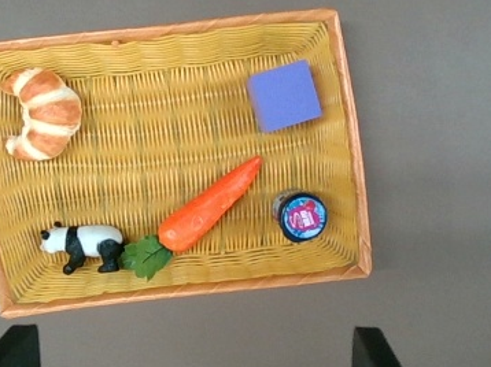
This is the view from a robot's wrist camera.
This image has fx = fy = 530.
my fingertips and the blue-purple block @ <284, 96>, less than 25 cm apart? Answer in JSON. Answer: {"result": false}
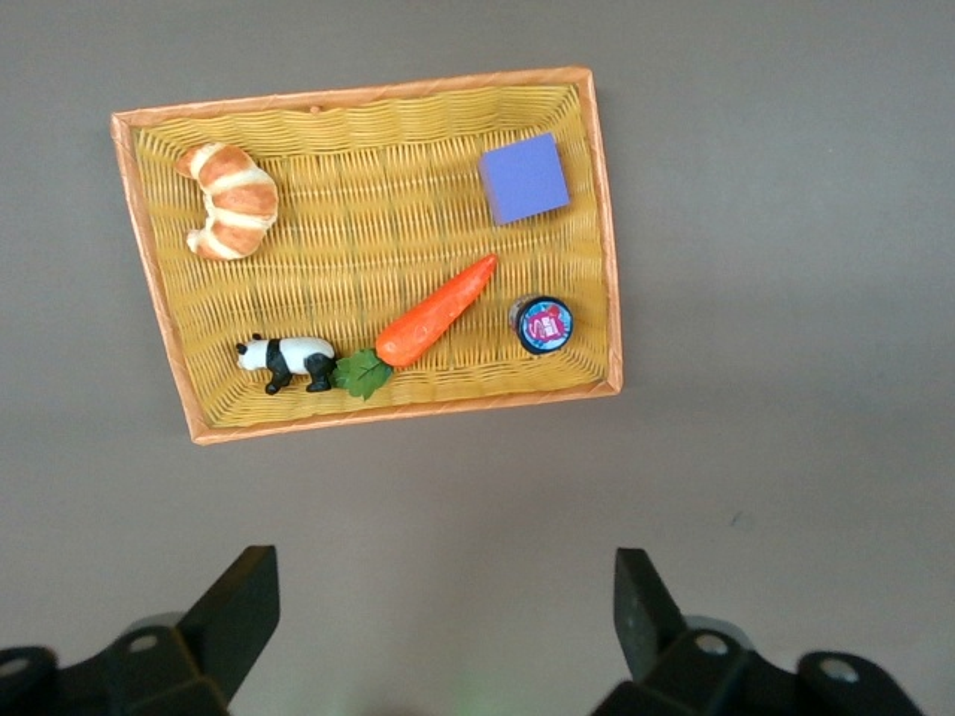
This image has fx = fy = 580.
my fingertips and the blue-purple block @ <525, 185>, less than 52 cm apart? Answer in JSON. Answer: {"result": true}
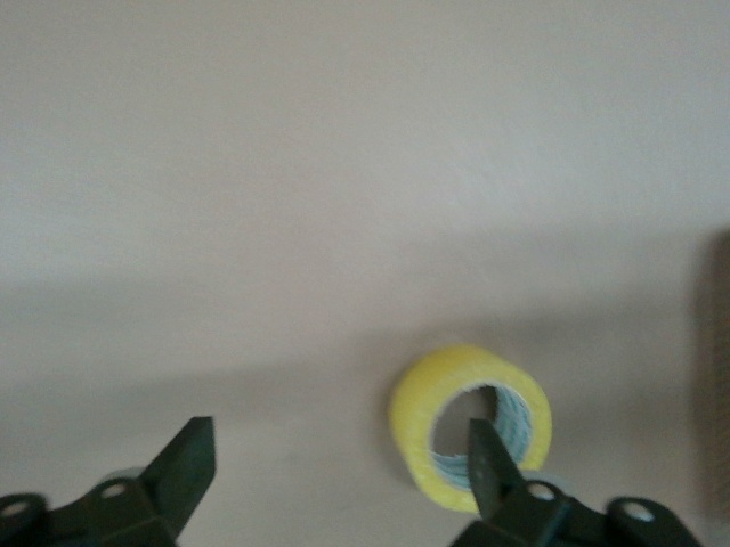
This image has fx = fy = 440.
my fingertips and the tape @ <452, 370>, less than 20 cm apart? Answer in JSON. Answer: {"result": true}
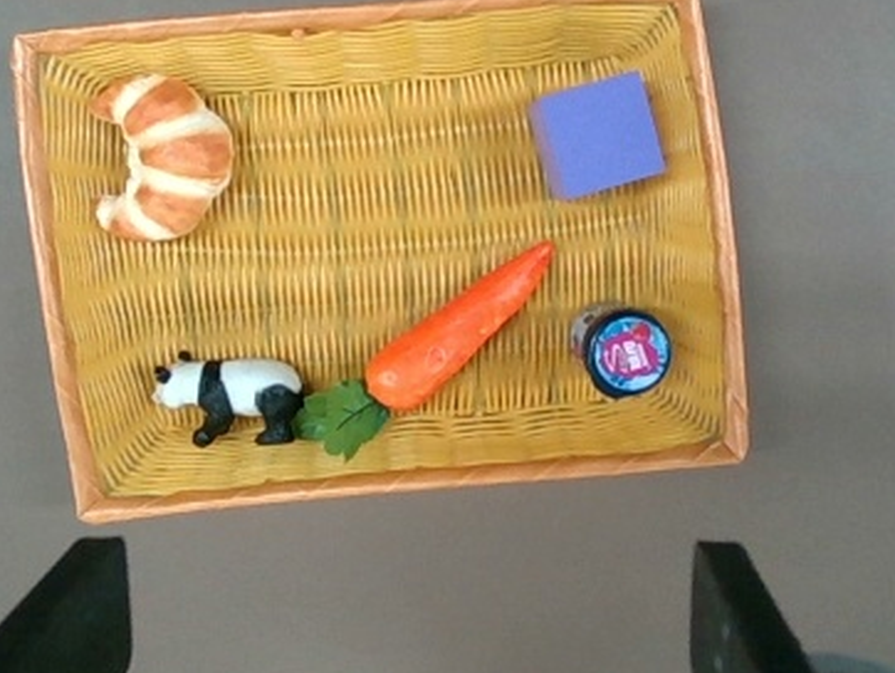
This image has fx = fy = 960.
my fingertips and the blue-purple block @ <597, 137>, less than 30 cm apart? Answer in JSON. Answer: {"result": false}
